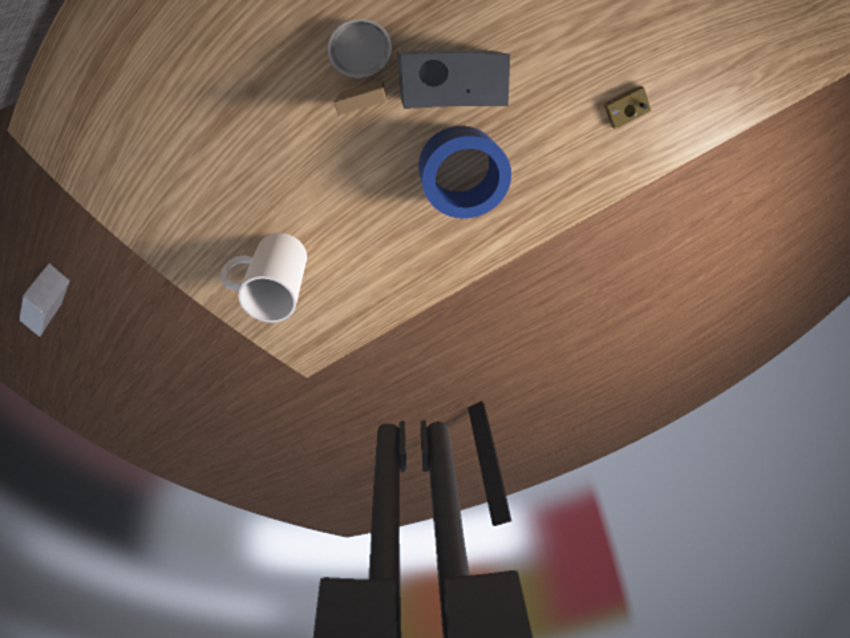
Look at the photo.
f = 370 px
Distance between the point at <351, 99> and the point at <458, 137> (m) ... 0.124
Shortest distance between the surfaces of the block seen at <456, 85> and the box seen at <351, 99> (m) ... 0.016
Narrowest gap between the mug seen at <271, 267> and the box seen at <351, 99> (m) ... 0.196
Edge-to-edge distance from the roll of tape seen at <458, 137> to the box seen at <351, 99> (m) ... 0.080
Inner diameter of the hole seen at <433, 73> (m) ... 0.028
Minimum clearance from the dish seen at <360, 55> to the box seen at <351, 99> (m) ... 0.010
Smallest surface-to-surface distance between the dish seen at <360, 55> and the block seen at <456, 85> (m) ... 0.007
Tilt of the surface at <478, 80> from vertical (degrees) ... 90
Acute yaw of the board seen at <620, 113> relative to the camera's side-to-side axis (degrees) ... 34
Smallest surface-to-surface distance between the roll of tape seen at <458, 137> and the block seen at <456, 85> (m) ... 0.038
